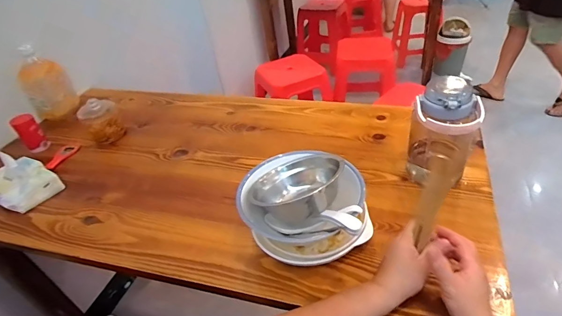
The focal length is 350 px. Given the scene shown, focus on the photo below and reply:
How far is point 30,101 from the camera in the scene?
103.7cm

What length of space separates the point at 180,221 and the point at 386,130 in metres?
0.50

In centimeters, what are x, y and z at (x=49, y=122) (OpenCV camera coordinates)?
(-64.1, -9.9, 102.4)

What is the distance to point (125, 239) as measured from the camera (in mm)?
651

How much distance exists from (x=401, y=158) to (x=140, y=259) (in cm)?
52.9

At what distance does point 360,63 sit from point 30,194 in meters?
1.60

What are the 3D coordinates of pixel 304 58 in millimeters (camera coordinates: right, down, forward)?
(120, -501, 1770)

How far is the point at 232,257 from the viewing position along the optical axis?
0.59 metres

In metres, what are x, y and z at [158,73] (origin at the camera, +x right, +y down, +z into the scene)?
(-0.540, -0.374, 1.594)

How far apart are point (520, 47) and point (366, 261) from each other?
6.833 ft

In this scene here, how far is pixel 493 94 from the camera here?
2.13 metres

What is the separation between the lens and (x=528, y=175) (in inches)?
67.74

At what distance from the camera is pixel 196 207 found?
0.70m

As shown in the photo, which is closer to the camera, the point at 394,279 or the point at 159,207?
the point at 394,279

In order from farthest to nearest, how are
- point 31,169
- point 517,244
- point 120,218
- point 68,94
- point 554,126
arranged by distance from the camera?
point 554,126, point 517,244, point 68,94, point 31,169, point 120,218

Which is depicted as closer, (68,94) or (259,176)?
(259,176)

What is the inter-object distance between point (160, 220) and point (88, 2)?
90.4 centimetres

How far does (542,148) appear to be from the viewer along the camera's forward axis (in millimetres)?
1859

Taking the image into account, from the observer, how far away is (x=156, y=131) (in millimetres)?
914

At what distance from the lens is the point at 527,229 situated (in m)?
1.41

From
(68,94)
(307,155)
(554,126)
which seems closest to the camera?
(307,155)

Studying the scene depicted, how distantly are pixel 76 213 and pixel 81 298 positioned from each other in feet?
2.27

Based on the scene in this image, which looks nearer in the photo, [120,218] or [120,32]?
[120,218]
